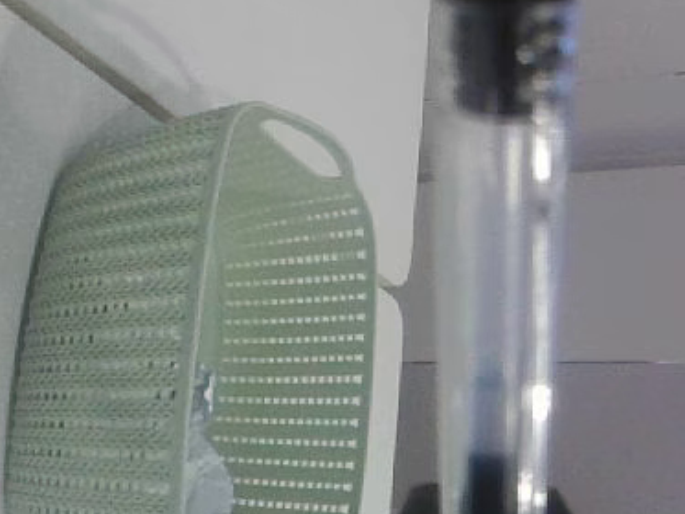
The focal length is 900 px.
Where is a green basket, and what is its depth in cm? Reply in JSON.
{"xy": [180, 219], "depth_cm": 34.6}
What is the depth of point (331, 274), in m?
0.486
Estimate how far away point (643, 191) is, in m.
1.813
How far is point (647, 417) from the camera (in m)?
1.733
